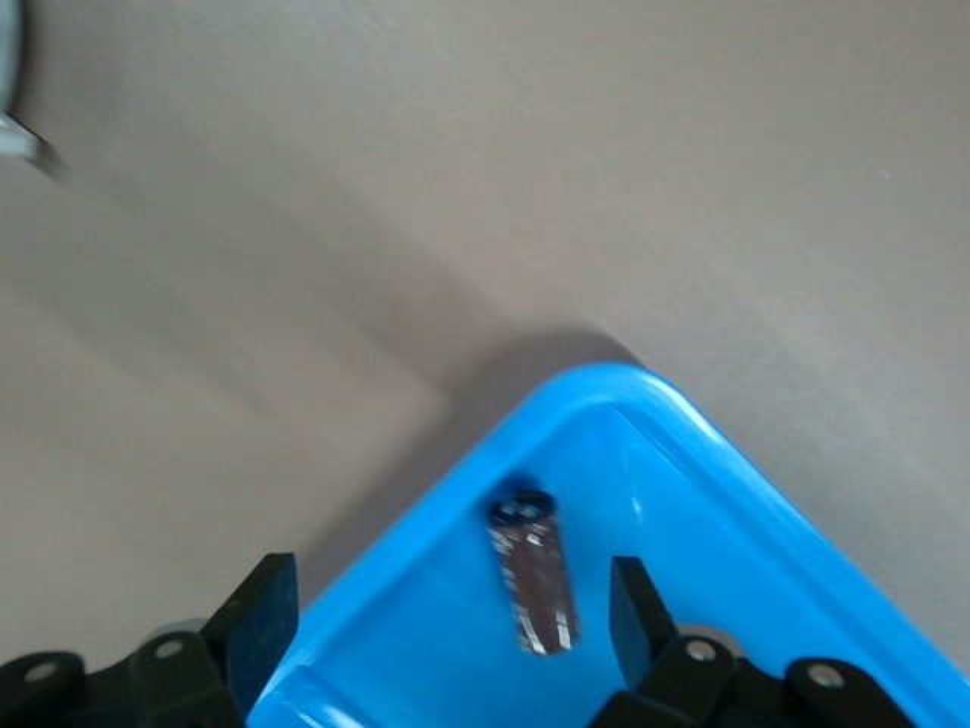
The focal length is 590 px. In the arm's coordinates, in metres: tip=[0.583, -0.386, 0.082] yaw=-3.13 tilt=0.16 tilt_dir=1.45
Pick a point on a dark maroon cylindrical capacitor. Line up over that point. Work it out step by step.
Dark maroon cylindrical capacitor: pixel (523, 527)
Spot straight below the gripper: (464, 503)
Gap right in the picture ≈ 0.022 m
Gap up in the picture ≈ -0.013 m
Picture right, in the arm's axes = (cos(yaw), sin(yaw)) = (cos(-3.13), sin(-3.13)) = (-1.000, -0.012)
Picture up, in the arm's axes = (-sin(yaw), cos(yaw)) = (0.012, -1.000)
Move = gap right · picture right + gap up · picture up = 0.022 · (-1.000, -0.012) + (-0.013) · (0.012, -1.000) = (-0.022, 0.013) m
Target = tip + move = (0.583, -0.386) + (-0.022, 0.013) = (0.561, -0.373) m
Distance to move = √((-0.022)² + 0.013²) = 0.026 m
Lined up before moving (within 0.02 m)? 0.026 ≥ 0.02, so no
